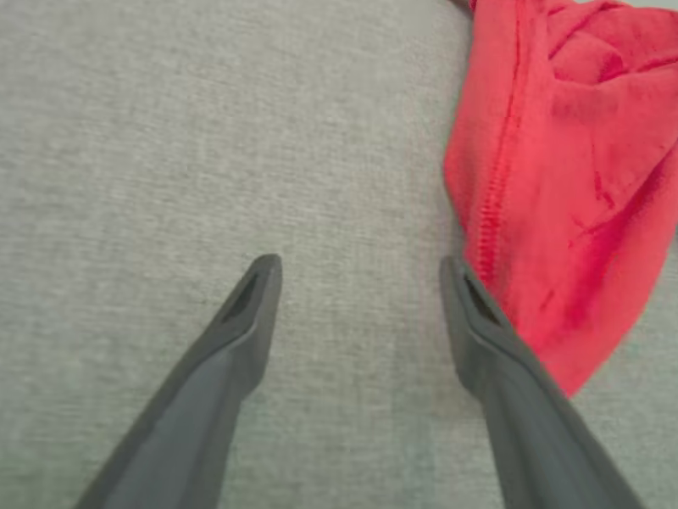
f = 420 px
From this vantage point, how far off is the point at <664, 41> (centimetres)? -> Approximately 22.2 cm.
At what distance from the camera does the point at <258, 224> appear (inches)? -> Approximately 5.1 in.
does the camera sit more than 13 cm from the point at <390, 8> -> Yes.
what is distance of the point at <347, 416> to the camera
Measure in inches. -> Approximately 4.5 in.
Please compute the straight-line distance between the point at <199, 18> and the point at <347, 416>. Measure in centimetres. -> Approximately 16.2 cm.
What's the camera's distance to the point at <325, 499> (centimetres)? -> Approximately 10.4 cm.
